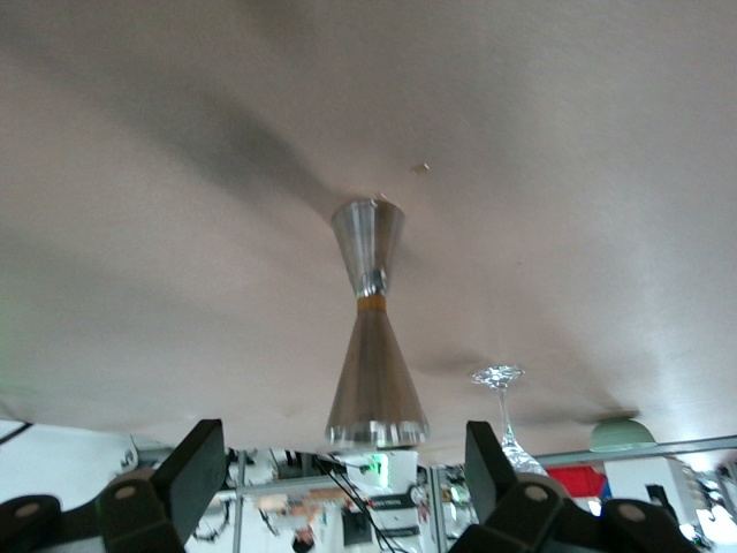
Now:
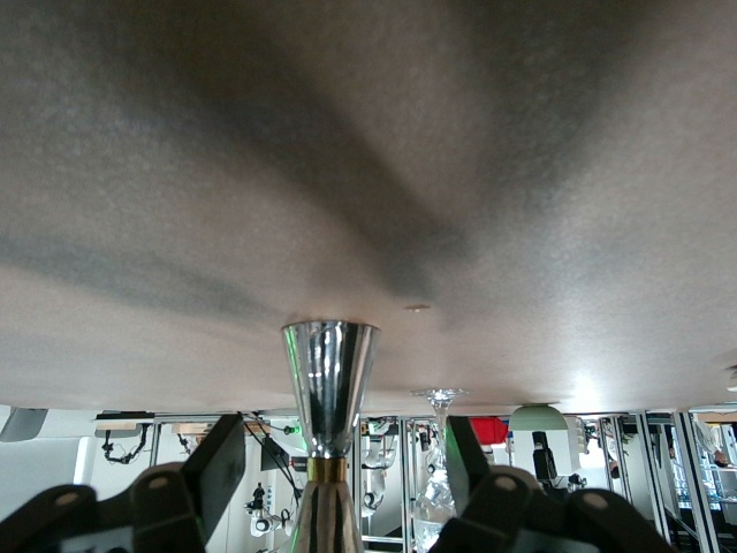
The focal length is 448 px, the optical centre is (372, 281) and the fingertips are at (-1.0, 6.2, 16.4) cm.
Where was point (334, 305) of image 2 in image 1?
[363, 173]
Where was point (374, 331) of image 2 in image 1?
[398, 211]
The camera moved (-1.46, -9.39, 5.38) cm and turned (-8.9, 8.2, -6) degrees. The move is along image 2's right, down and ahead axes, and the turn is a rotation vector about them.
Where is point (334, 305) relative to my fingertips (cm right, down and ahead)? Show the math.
Same point in image 1: (363, 173)
Lens distortion: small
Without the rotation = (363, 173) rotated by (8.9, -8.2, 6) degrees = (312, 90)
Parallax in y = 90 - 305 = -215 px
Pixels from centre = 90 - 281 = -191 px
Depth = (focal length · move down - pixels from centre · move ahead) / parallax = (448 · (-9.39) - (-191) · 5.38) / (-215) = (-4206.72 - (-1027.58)) / (-215) = -3179.14 / (-215) = 14.8 cm
Right of the camera = (x - centre x) · depth / focal length = (334 - 372) · 14.8 / 448 = -1.3 cm
Down from the camera = (y - centre y) · depth / focal length = (305 - 281) · 14.8 / 448 = 0.8 cm
From the fingertips = (right, down, depth) - fingertips = (-1.3, 0.8, 14.8) - (-1.0, 6.2, 16.4) = (-0.3, -5.4, -1.6) cm
Between the fingers? no
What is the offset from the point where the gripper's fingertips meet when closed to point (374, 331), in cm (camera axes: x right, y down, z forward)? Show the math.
Same point in image 1: (398, 211)
Lens distortion: small
Without the rotation = (398, 211) rotated by (8.9, -8.2, 6) degrees = (345, 137)
Parallax in y = 137 - 331 = -194 px
Pixels from centre = 137 - 281 = -144 px
Depth = (focal length · move down - pixels from centre · move ahead) / parallax = (448 · (-9.39) - (-144) · 5.38) / (-194) = (-4206.72 - (-774.72)) / (-194) = -3432 / (-194) = 17.7 cm
Right of the camera = (x - centre x) · depth / focal length = (374 - 372) · 17.7 / 448 = 0.1 cm
Down from the camera = (y - centre y) · depth / focal length = (331 - 281) · 17.7 / 448 = 2.0 cm
From the fingertips = (right, down, depth) - fingertips = (0.1, 2.0, 17.7) - (-1.0, 6.2, 16.4) = (1.1, -4.2, 1.3) cm
Between the fingers? no
